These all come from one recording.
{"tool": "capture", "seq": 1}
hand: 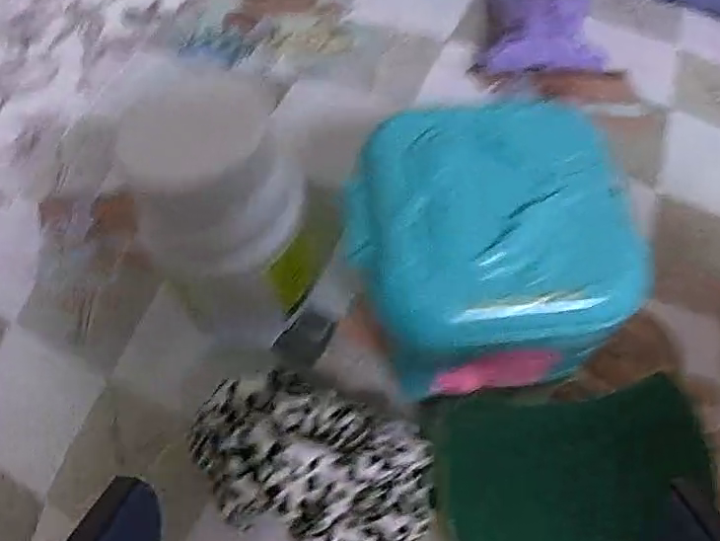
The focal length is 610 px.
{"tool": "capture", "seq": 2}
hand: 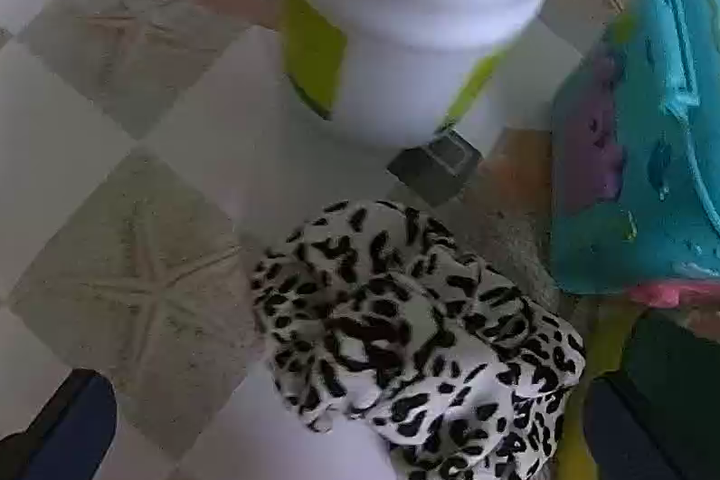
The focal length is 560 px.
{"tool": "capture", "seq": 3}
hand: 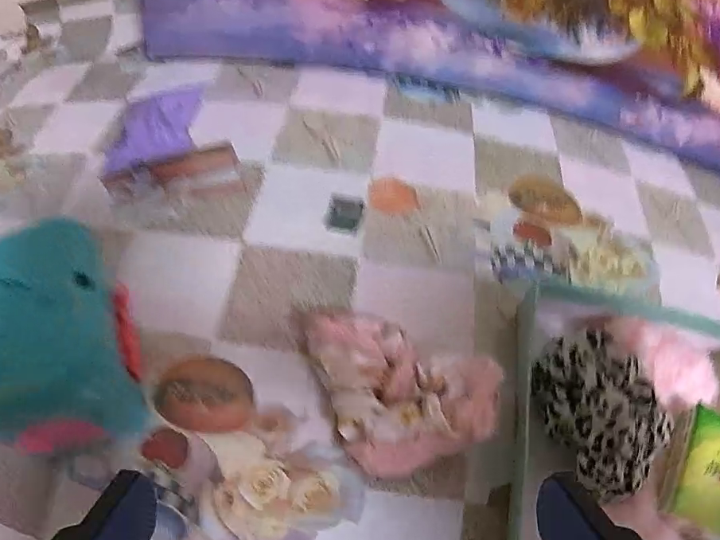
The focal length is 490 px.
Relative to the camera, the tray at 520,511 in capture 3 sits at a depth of 18.6 centimetres.
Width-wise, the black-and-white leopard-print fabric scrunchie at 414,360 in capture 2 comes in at 4.5 centimetres.
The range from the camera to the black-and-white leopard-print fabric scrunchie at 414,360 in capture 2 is 10.6 centimetres.
